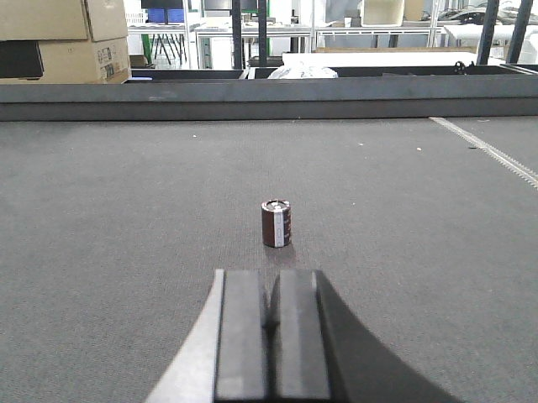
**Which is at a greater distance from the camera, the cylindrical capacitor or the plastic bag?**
plastic bag

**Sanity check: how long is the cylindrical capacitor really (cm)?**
4.9

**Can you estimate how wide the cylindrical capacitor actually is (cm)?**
2.8

